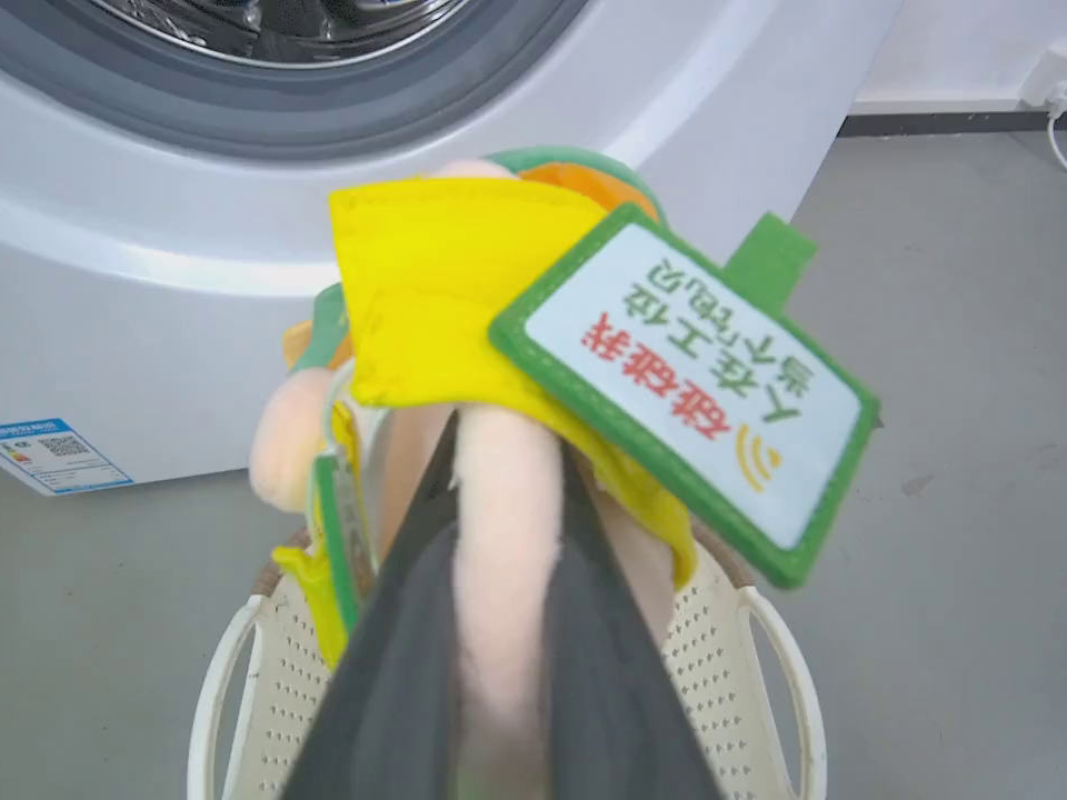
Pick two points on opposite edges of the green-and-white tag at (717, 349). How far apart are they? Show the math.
True size ≈ 5.0 cm
Endpoints: (584, 237), (855, 466)
Size in the image = √((855 - 584)² + (466 - 237)²) = 355 px
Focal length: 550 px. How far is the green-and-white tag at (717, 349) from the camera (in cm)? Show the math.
Depth = focal length · true size / size in the image = 550 · 5.0 / 355 = 7.7 cm
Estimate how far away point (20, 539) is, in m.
0.473
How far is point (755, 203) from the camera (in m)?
0.350
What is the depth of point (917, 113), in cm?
90.3
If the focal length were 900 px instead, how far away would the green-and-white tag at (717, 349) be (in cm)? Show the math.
Depth = focal length · true size / size in the image = 900 · 5.0 / 355 = 12.7 cm
